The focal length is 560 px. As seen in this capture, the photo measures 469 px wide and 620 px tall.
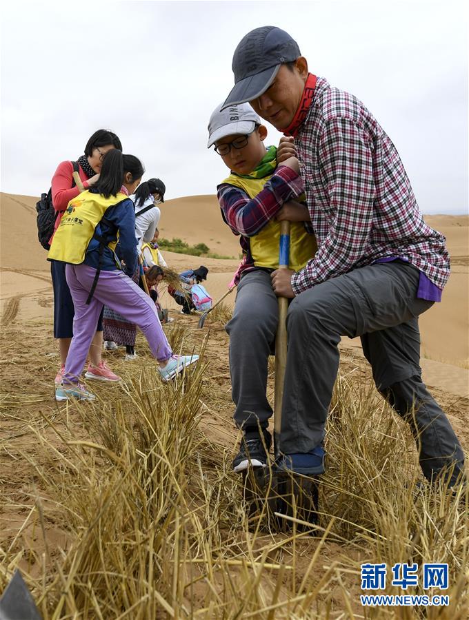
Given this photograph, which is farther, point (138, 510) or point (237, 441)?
point (237, 441)

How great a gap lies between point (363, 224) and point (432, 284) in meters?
0.38

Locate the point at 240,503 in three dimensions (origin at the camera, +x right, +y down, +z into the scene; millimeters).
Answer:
(23, 753, 2189)

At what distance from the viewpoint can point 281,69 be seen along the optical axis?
2.20 metres

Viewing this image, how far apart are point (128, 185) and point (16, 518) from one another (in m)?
2.98

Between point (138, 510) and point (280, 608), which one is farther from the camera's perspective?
point (138, 510)

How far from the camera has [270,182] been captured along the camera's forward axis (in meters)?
2.52

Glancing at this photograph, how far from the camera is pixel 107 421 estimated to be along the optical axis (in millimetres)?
2318

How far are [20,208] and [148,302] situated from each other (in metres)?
36.7

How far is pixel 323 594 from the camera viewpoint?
5.57 feet

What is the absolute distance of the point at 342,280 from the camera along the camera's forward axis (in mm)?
2199

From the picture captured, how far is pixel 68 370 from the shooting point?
12.8 feet

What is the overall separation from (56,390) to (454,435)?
2.33m

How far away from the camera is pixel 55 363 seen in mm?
5086

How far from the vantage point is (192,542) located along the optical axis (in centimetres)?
187

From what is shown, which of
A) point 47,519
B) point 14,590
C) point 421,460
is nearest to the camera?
point 14,590

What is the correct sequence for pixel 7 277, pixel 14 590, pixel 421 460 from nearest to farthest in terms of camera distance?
1. pixel 14 590
2. pixel 421 460
3. pixel 7 277

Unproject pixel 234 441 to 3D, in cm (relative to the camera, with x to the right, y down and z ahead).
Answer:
(0, 71, 303)

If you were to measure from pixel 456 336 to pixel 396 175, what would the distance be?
1252cm

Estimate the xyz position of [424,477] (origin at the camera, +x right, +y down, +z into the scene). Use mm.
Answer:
(864, 761, 2568)

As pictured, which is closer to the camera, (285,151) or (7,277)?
(285,151)

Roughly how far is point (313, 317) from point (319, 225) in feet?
1.65

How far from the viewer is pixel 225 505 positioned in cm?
218
